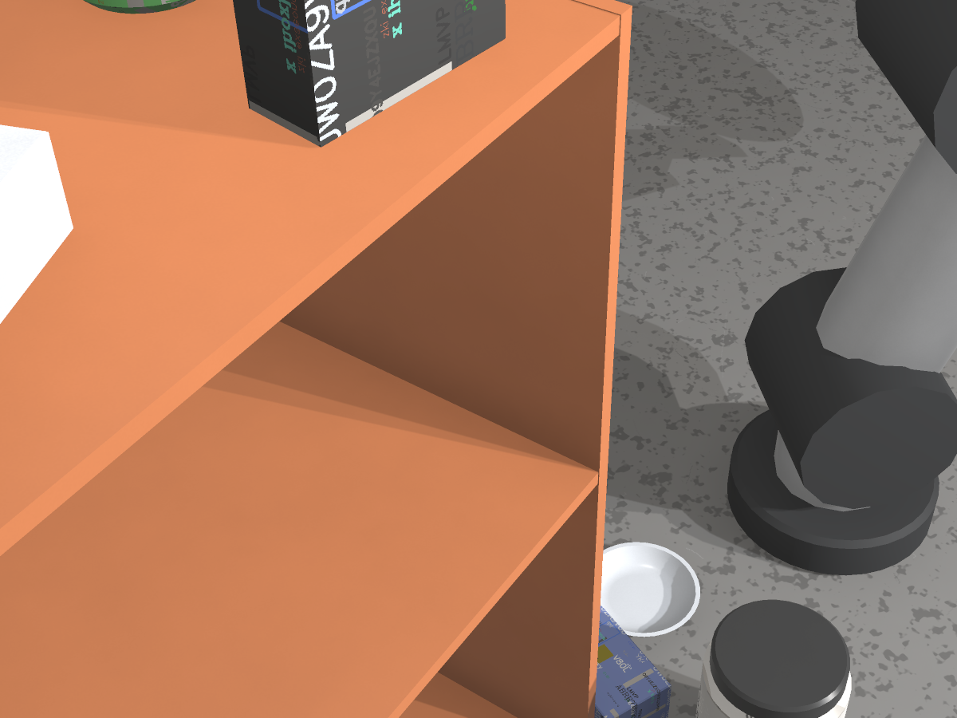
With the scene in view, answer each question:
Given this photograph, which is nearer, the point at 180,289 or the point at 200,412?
the point at 180,289

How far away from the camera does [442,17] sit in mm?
506

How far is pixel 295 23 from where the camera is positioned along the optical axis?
46.3 cm

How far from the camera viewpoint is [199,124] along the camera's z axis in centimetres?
50.3

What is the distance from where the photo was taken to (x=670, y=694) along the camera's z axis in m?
0.892

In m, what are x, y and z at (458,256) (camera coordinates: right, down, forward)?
(-0.009, -0.047, 0.685)

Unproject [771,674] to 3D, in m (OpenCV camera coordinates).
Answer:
(0.159, 0.171, 0.801)

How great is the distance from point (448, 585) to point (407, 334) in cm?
13.9

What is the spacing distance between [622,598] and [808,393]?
7.25 inches

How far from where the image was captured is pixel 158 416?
40.7 cm

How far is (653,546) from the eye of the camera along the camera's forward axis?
0.995 metres

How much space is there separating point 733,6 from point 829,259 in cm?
42.6

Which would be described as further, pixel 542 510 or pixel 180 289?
pixel 542 510

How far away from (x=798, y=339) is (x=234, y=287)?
57.8 centimetres

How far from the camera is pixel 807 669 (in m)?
0.803

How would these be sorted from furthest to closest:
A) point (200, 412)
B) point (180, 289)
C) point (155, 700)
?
point (200, 412), point (155, 700), point (180, 289)

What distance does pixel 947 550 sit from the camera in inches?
39.59
